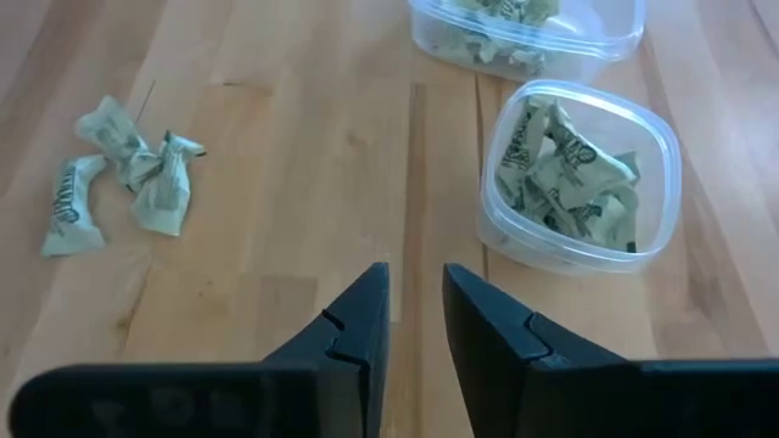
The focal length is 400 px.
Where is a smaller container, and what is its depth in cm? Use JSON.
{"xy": [617, 125], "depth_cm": 19.0}
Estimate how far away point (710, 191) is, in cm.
23.9
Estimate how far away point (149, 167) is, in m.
0.22
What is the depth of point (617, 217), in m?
0.17
